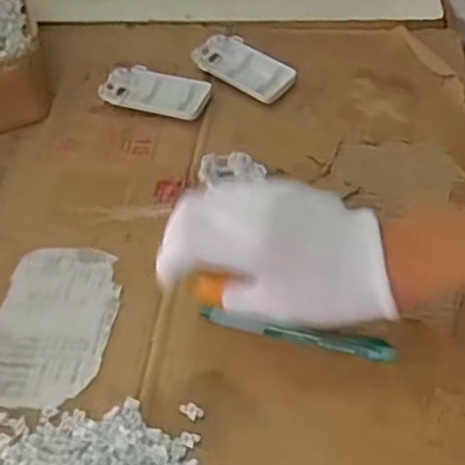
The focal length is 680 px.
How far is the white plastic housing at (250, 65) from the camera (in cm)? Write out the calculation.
Opposite edges: (201, 44), (288, 91)
True size ≈ 9.1 cm
Apparent size = √((288 − 201)² + (91 − 44)²) = 99 px
Depth = focal length × true size / apparent size = 680 × 9.1 / 99 = 62.5 cm
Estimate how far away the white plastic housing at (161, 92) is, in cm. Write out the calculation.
Opposite edges: (103, 81), (207, 104)
True size ≈ 9.4 cm
Apparent size = √((207 − 103)² + (104 − 81)²) = 107 px
Depth = focal length × true size / apparent size = 680 × 9.4 / 107 = 59.7 cm
